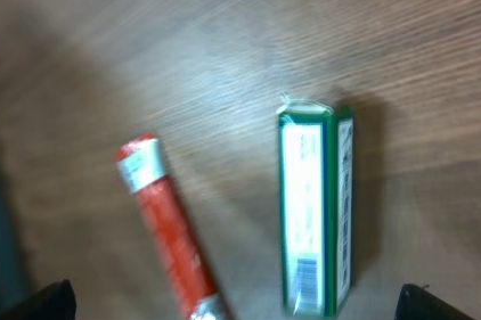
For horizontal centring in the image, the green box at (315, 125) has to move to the left.
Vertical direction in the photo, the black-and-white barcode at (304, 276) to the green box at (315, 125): up.
